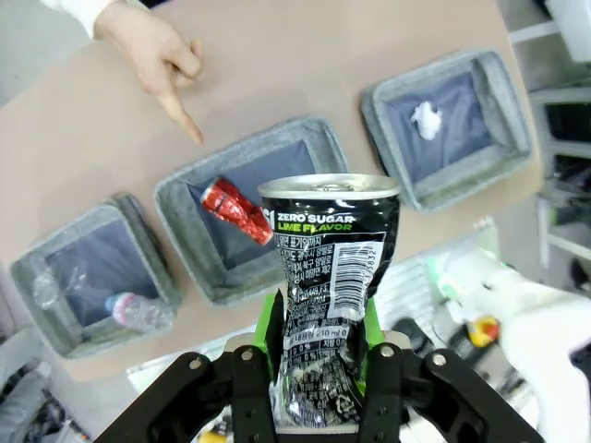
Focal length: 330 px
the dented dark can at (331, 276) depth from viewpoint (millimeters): 117
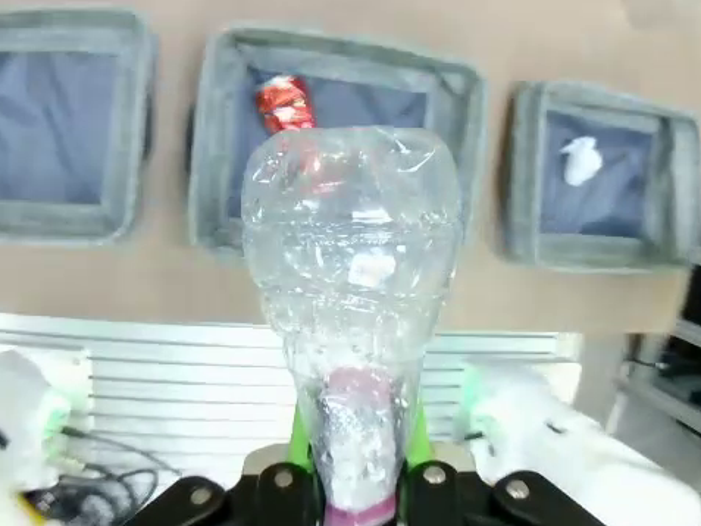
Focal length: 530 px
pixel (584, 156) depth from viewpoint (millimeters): 620
